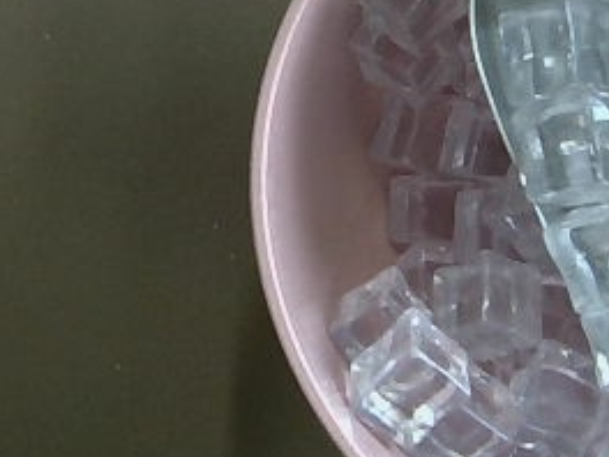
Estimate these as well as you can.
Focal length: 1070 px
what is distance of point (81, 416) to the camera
0.337 m.
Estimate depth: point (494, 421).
0.281 m.
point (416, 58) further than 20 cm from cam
Yes.
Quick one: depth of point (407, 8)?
0.287 m.
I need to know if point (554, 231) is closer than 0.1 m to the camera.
No.
